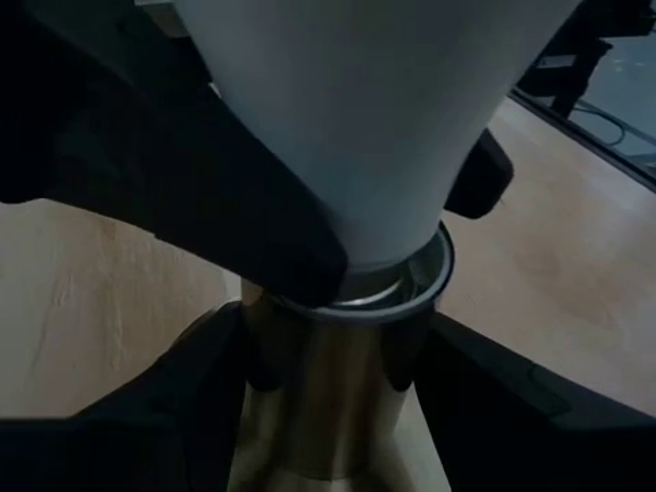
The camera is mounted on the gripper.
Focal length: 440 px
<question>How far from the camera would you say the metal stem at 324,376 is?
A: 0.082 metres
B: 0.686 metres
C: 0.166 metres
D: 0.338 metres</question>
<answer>A</answer>
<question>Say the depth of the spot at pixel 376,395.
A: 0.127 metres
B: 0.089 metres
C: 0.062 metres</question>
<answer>B</answer>
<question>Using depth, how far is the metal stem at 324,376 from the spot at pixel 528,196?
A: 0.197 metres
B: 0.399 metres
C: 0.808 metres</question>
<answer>A</answer>
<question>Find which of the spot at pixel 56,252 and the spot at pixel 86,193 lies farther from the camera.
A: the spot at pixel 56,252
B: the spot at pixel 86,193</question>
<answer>A</answer>
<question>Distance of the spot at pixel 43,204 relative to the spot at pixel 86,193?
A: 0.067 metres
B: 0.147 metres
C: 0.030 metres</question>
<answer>B</answer>
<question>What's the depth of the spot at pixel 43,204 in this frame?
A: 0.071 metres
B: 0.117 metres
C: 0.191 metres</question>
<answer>C</answer>
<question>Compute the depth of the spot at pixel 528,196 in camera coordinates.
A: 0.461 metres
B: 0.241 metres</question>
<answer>B</answer>
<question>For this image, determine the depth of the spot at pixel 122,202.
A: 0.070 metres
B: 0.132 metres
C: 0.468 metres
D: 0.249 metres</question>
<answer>A</answer>
